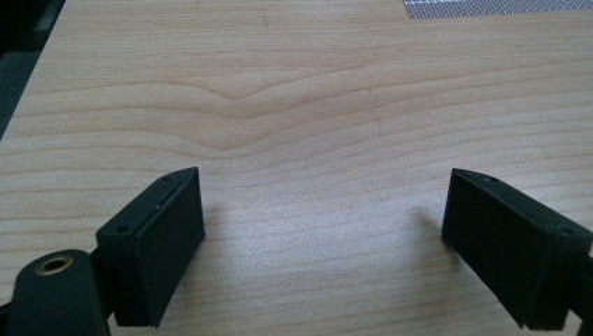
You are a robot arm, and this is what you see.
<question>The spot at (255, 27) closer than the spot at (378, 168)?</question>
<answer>nope</answer>
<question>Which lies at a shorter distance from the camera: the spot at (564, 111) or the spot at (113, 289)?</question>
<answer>the spot at (113, 289)</answer>
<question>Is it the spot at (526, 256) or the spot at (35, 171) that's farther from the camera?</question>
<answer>the spot at (35, 171)</answer>
